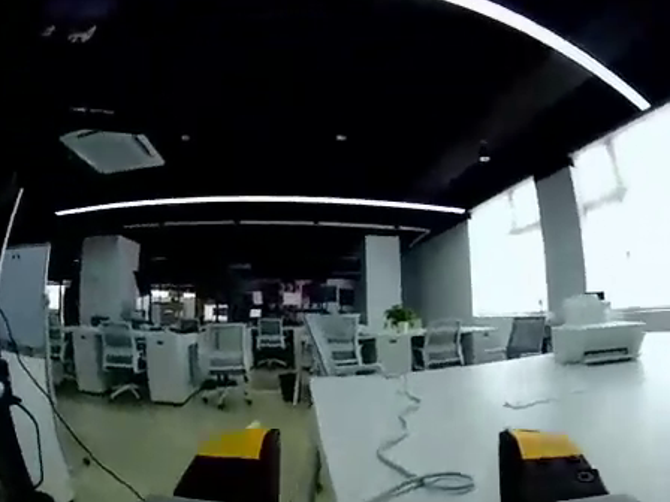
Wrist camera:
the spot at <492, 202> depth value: 4.3 metres
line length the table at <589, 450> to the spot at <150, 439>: 2.7 metres
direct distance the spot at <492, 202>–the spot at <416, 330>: 2.4 metres
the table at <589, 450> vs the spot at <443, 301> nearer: The table at <589, 450>
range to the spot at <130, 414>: 2.3 metres
